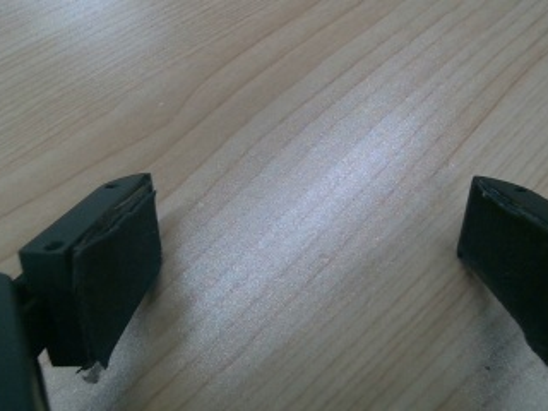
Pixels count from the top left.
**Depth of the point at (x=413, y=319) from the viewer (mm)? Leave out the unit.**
96

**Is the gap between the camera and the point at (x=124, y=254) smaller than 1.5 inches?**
no

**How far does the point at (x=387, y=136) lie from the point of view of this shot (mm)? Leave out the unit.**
119

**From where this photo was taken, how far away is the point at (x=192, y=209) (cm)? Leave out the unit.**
10.9

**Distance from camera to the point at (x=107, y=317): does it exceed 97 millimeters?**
no

